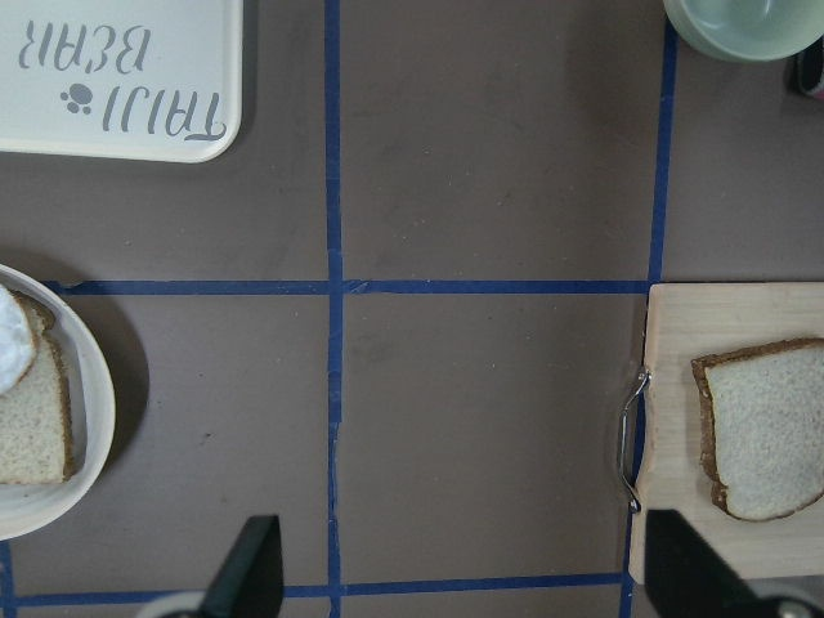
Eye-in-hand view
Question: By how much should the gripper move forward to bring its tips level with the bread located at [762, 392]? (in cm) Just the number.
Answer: 28.1

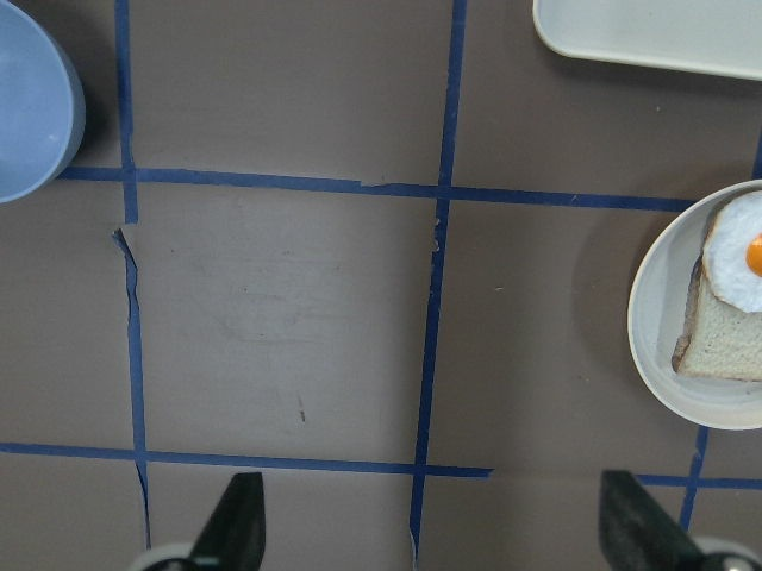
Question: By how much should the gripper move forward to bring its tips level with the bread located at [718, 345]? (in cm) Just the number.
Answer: 27.2

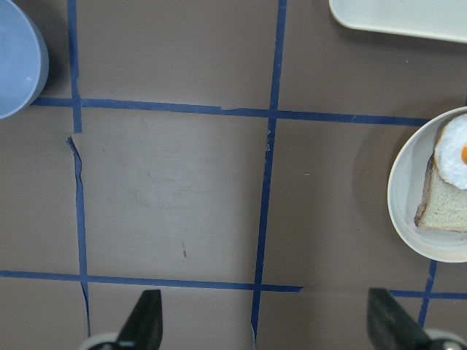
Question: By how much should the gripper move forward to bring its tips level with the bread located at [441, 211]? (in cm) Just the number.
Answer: 26.5

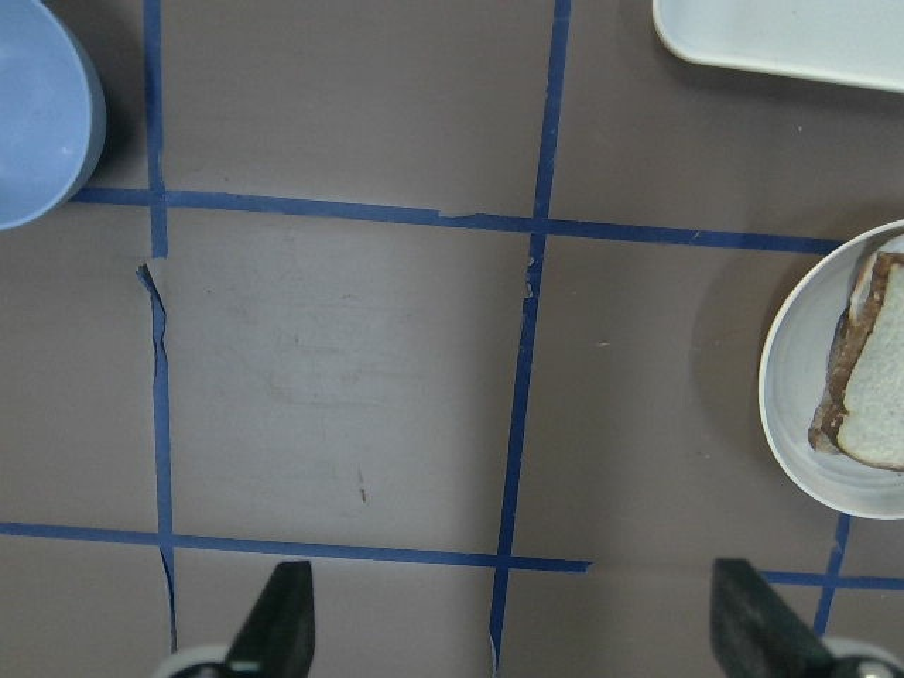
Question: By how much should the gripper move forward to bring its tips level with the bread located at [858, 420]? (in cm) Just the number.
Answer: 26.2

